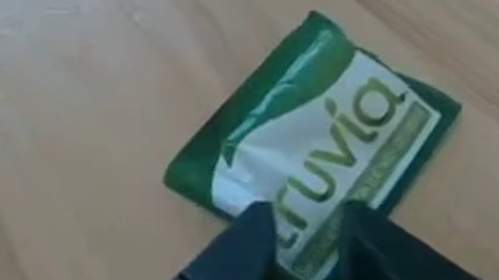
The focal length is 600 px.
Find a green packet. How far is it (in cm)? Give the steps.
Location: (324, 135)
Opposite edges: (232, 94), (392, 207)
Apparent size = √((392 − 232)² + (207 − 94)²) = 196 px
True size ≈ 3.9 cm
Depth = focal length × true size ÷ apparent size = 600 × 3.9 ÷ 196 = 11.9 cm
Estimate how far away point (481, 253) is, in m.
0.104
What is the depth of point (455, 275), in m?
0.076
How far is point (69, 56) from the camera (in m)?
0.134
